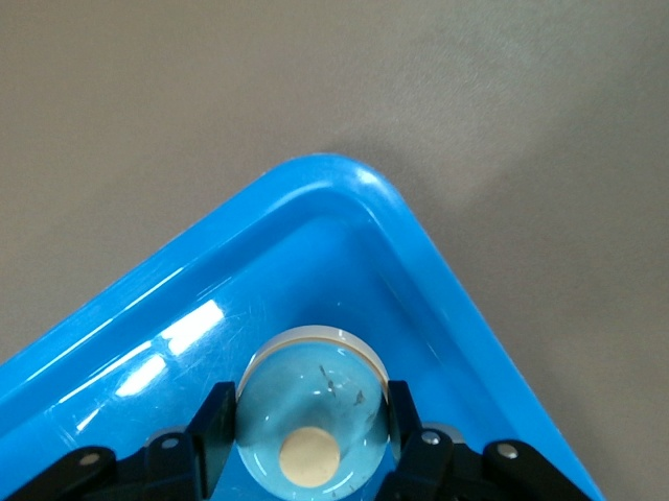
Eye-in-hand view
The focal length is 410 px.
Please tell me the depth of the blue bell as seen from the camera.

13.0 cm

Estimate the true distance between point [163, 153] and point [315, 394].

13.0 cm

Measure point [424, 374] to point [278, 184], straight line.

11.0 cm

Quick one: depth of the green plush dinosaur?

I can't tell, because I don't see any green plush dinosaur.

